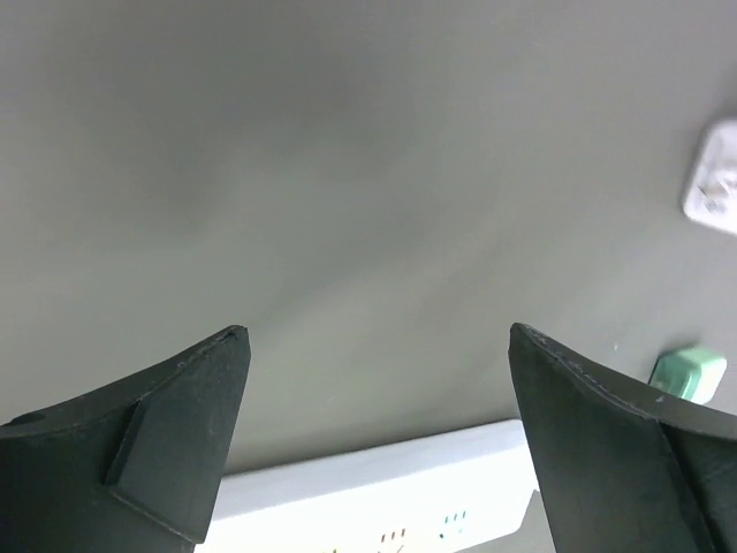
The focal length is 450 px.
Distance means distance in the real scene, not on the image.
The point at x=289, y=512 and the point at x=355, y=250 sit about 13 cm from each other.
The distance from the camera to the point at x=529, y=50 is 20 cm.
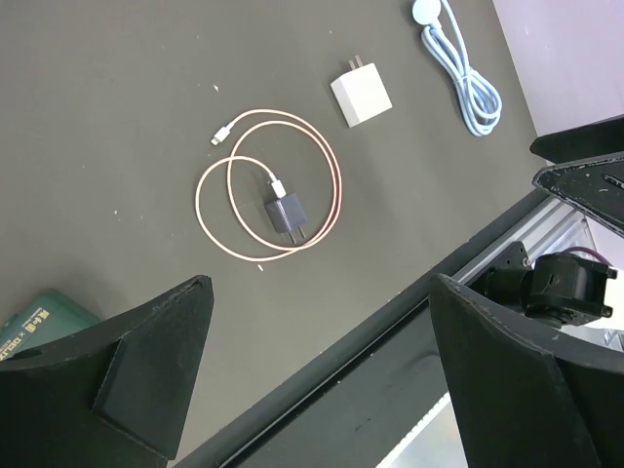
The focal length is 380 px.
The point at x=153, y=251 and the point at x=292, y=128 sit about 20 cm from each other.
The distance from the camera to the point at x=528, y=278 is 50 cm.
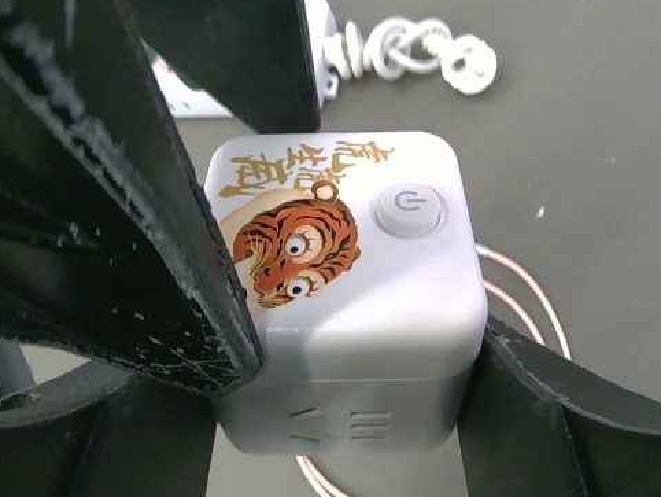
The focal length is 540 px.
The point at x=446, y=486 and the point at x=589, y=408 sit about 21 cm from each other.
The distance from the camera to the point at x=446, y=486 is 26 cm.
